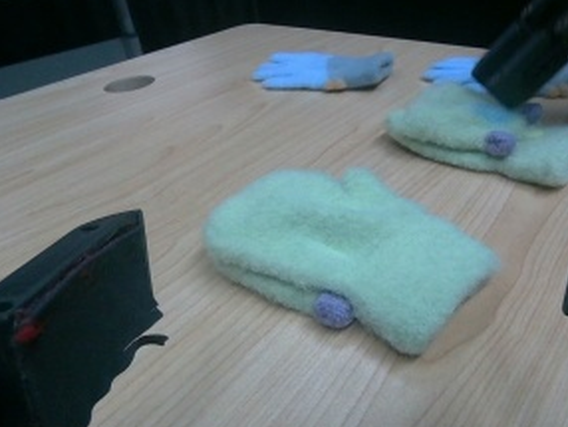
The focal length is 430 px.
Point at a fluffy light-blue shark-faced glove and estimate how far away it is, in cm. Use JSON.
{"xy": [312, 70], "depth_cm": 39.3}
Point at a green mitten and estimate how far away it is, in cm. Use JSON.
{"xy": [316, 239], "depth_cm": 18.0}
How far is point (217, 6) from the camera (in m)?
1.473
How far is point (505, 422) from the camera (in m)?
0.131
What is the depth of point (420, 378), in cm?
14.4
